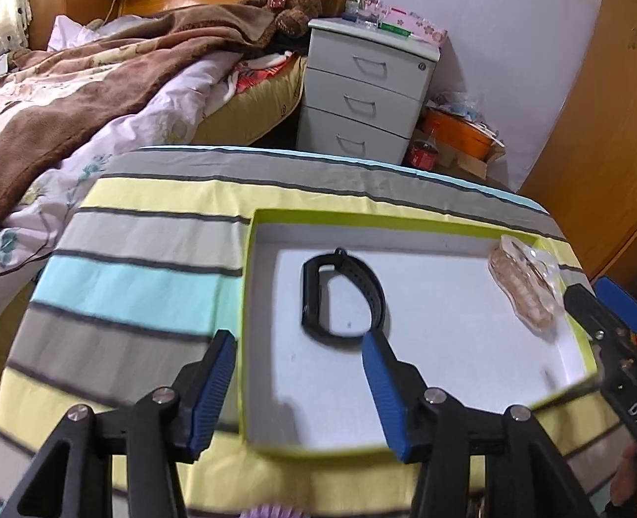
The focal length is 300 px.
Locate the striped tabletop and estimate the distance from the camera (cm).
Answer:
[129,289], 17.9 cm

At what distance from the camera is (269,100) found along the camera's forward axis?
789 mm

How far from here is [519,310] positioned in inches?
8.69

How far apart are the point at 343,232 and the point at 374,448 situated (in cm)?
15.0

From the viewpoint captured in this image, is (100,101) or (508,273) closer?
(508,273)

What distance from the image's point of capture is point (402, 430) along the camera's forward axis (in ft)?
0.227

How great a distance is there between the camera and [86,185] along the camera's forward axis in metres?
0.336

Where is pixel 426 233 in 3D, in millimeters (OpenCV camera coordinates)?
(88, -21, 235)

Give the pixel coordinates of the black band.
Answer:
(342, 301)

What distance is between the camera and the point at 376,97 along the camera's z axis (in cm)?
84.0

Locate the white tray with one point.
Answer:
[460,338]

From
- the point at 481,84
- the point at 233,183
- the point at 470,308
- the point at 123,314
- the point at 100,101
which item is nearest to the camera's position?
the point at 123,314

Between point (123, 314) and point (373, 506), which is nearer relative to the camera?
point (373, 506)

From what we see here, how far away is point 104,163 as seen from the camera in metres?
0.358

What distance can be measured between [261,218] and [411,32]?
1091 mm

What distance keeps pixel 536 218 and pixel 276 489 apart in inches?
16.73

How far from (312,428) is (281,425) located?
0.054ft

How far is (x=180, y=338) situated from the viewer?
16.6 cm

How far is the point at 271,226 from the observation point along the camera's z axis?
212 mm

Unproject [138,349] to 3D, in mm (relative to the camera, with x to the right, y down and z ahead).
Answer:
(-108, 55, 155)
